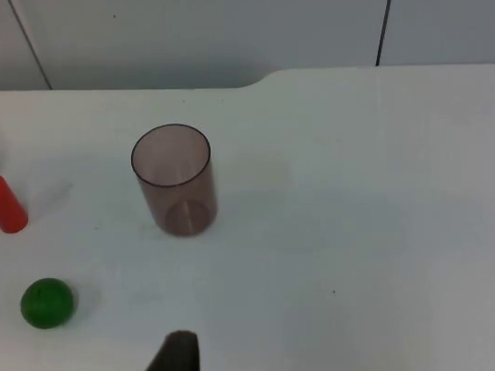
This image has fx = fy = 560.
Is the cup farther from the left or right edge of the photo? right
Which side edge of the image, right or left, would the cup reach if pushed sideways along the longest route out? right
